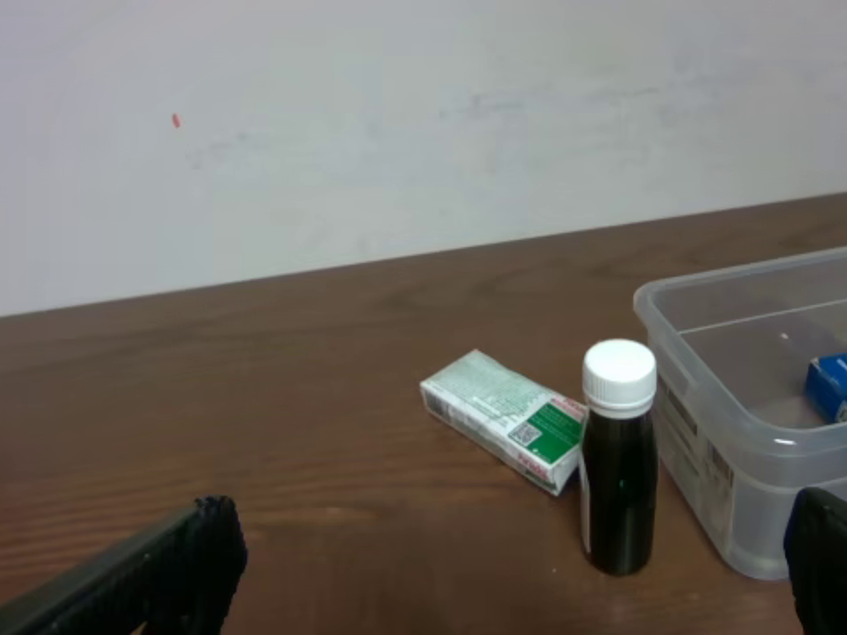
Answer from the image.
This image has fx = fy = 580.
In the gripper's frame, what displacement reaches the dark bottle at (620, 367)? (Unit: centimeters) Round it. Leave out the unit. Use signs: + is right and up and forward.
[5, -5, 12]

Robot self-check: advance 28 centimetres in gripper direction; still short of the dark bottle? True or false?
false

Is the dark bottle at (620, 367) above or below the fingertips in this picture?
above

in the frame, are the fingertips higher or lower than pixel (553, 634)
higher

